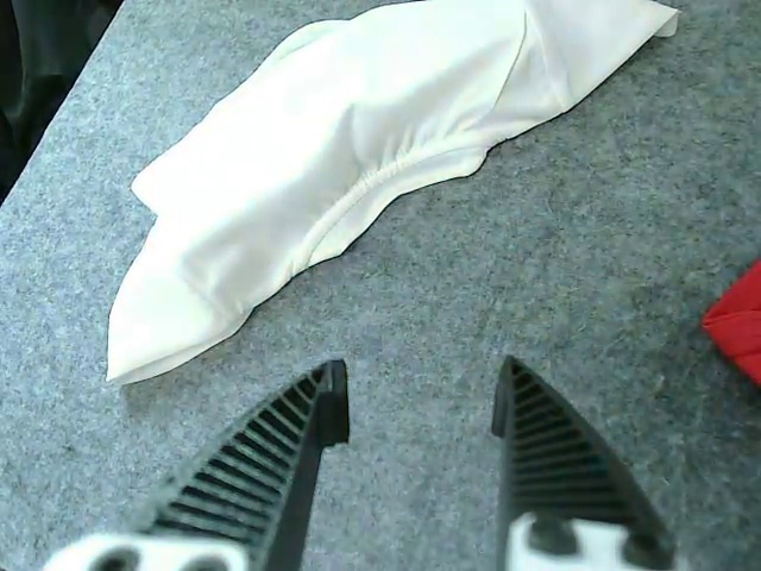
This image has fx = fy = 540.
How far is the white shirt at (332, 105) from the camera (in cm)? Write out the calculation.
Actual span ≈ 11.7 cm
Edges: (288, 38), (395, 199)
Span in pixels = sqrt((395 - 288)^2 + (199 - 38)^2) = 193 px
Depth = focal length * actual span / span in pixels = 540 * 11.7 / 193 = 32.7 cm
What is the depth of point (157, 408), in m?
0.331
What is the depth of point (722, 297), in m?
0.270
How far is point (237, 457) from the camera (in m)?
0.097
